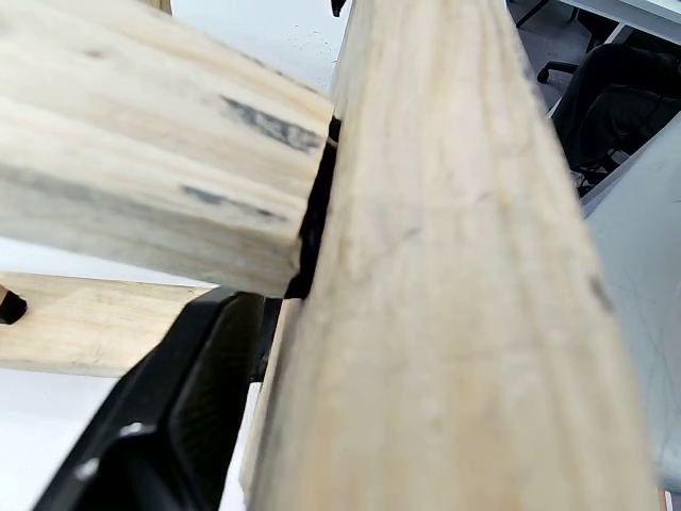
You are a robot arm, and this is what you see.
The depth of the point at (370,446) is 1.7 inches.
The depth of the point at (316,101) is 2.5 inches.
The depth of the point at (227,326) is 2.7 inches.
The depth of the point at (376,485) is 1.6 inches.
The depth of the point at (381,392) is 1.8 inches.
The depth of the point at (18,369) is 5.6 inches.
